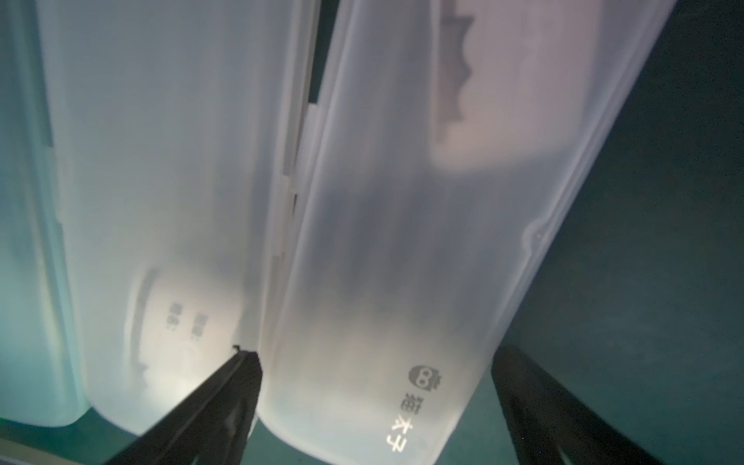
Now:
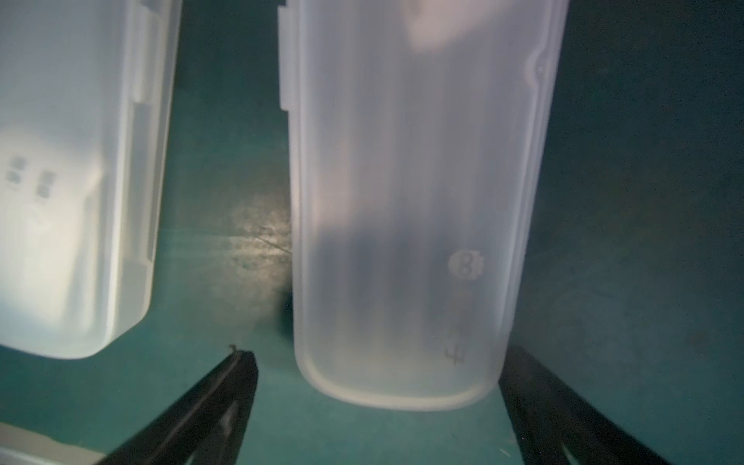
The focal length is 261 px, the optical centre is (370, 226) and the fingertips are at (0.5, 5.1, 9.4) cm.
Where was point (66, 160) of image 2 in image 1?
[216, 301]
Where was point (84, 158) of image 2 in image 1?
[232, 297]
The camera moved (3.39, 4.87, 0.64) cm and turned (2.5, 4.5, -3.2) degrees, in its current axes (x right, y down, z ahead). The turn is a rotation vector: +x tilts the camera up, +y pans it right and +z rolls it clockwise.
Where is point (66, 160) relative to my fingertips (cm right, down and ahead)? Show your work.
In image 1: (216, 301)
Lens distortion: small
With the camera's turn undone = (216, 301) rotated by (-2.5, -4.5, 3.2) degrees = (180, 308)
Disparity in y = 308 − 160 = 148 px
Pixels from centre = 308 − 226 = 82 px
Depth = (focal length × move down − pixels from centre × move ahead) ÷ disparity = (261 × 4.87 − 82 × 0.64) ÷ 148 = (1271.07 − 52.48) ÷ 148 = 1218.59 ÷ 148 = 8.2 cm
Right of the camera ≈ -9.6 cm
Down from the camera ≈ -1.9 cm
From the fingertips = (right, down, depth) − fingertips = (-9.6, -1.9, 8.2) − (0.5, 5.1, 9.4) = (-10.1, -7.0, -1.2) cm
Between the fingers? no
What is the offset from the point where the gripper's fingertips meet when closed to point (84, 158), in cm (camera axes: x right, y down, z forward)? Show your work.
In image 1: (232, 297)
Lens distortion: small
With the camera's turn undone = (232, 297) rotated by (-2.5, -4.5, 3.2) degrees = (198, 304)
Disparity in y = 304 − 158 = 146 px
Pixels from centre = 304 − 226 = 78 px
Depth = (focal length × move down − pixels from centre × move ahead) ÷ disparity = (261 × 4.87 − 78 × 0.64) ÷ 146 = (1271.07 − 49.92) ÷ 146 = 1221.15 ÷ 146 = 8.4 cm
Right of the camera ≈ -9.2 cm
Down from the camera ≈ -2.0 cm
From the fingertips = (right, down, depth) − fingertips = (-9.2, -2.0, 8.4) − (0.5, 5.1, 9.4) = (-9.7, -7.1, -1.0) cm
Between the fingers? no
